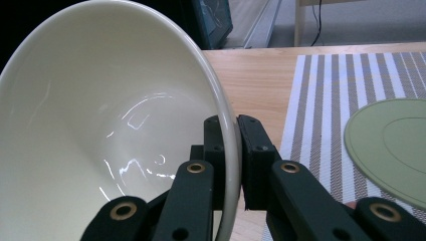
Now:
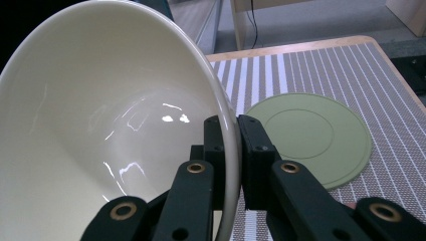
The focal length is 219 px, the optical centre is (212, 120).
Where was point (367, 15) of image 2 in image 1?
out of view
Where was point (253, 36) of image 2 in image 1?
[314, 33]
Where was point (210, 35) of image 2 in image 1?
[265, 29]
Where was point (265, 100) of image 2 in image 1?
[378, 103]
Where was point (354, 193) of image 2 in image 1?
out of view
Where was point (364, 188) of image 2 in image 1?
out of view
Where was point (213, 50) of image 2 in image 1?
[267, 44]
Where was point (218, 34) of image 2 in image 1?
[274, 28]
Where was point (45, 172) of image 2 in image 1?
hidden
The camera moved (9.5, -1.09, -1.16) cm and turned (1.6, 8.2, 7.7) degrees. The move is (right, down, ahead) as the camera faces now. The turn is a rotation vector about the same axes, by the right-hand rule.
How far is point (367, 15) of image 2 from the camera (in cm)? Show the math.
Same point in image 1: out of view, so can't triangulate
Estimated depth: about 169.8 cm
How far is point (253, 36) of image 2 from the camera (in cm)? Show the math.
Same point in image 1: (314, 33)
Lens distortion: small
Without the rotation = (314, 33) rotated by (-1.6, -8.2, -7.7) degrees = (266, 34)
Disparity in x = 266 - 253 = 13 px
Pixels from centre = 266 - 212 = 54 px
Depth = (focal length * move right - pixels from centre * move ahead) / disparity = (219 * 9.5 - 54 * (-1.16)) / 13 = (2080.5 - (-62.64)) / 13 = 2143.14 / 13 = 164.9 cm
